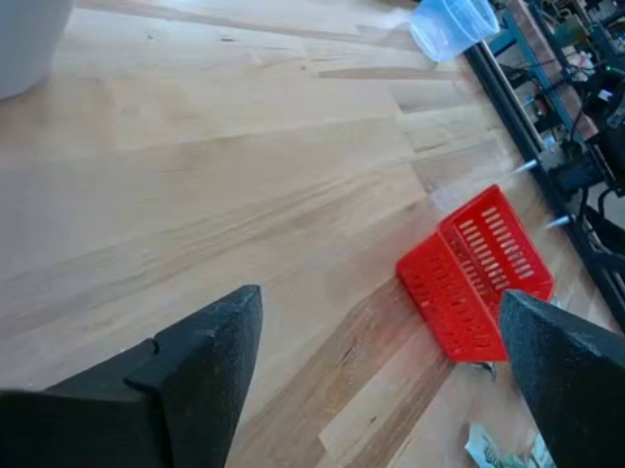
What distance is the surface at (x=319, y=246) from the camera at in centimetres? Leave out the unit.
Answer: 28
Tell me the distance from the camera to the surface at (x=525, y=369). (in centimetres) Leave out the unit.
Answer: 9
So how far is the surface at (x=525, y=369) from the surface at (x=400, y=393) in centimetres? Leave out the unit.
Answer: 20
